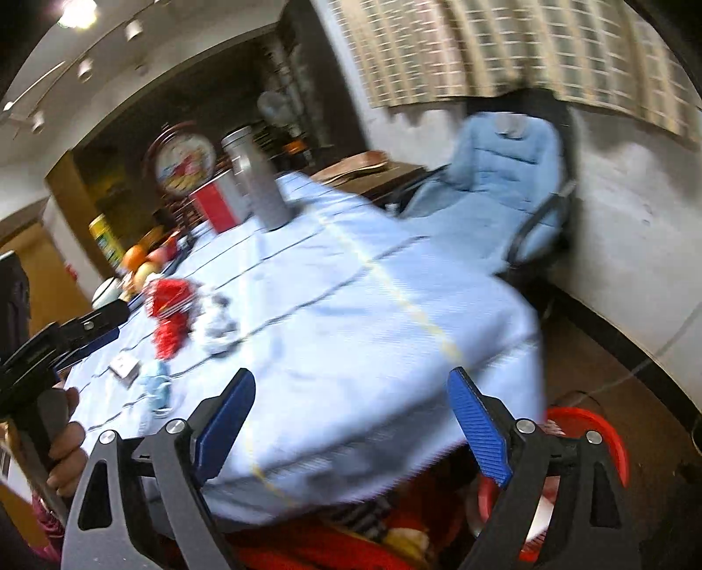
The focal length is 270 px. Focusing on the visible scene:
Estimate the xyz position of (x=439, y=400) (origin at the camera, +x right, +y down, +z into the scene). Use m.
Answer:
(0.058, 0.068, 0.167)

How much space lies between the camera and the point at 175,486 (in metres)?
0.04

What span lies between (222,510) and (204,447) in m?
0.15

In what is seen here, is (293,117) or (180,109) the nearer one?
(293,117)

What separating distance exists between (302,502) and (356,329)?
14.7 centimetres

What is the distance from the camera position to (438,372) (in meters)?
0.17

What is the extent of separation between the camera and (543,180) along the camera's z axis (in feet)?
1.89

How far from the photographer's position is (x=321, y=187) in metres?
0.59

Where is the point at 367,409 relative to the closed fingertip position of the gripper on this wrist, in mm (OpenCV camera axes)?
(9, 35, 35)

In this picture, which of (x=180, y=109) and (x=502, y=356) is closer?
(x=502, y=356)

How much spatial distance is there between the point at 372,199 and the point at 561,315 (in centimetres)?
106.7

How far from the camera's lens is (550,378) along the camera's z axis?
76.8 centimetres

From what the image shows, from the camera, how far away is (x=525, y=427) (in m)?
0.07

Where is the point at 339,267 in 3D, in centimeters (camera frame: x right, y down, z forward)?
(-1.5, -3.6, 30.4)

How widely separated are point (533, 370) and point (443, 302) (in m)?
0.09

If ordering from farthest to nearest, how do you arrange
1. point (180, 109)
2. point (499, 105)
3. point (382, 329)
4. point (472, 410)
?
1. point (180, 109)
2. point (499, 105)
3. point (382, 329)
4. point (472, 410)

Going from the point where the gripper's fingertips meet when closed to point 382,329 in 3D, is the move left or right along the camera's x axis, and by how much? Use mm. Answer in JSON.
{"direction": "right", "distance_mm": 22}

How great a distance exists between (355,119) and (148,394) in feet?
6.49

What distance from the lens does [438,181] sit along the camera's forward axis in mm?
933

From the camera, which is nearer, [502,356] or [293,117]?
[502,356]

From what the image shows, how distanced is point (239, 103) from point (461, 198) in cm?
438.7

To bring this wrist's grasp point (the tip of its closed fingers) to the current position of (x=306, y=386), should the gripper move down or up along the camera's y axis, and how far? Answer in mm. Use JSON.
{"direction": "down", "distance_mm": 29}

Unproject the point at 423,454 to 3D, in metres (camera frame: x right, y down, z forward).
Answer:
(0.052, 0.116, 0.173)

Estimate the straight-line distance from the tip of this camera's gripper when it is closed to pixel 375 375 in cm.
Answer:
5.5

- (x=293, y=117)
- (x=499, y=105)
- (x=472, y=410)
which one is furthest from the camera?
(x=293, y=117)

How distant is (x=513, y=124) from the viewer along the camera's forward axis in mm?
587

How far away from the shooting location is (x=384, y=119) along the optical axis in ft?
4.54
